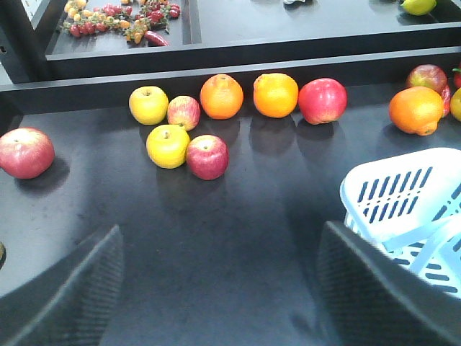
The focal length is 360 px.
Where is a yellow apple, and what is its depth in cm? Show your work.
Pixel: (167, 142)
Endpoints: (168, 125), (168, 168)
Apparent size = 168 - 125 = 43 px
Actual size ≈ 7.9 cm
Depth = focal length * actual size / apparent size = 360 * 7.9 / 43 = 66.1 cm
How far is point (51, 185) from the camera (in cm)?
64.7
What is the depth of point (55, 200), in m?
0.625
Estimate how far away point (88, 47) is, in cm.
96.1
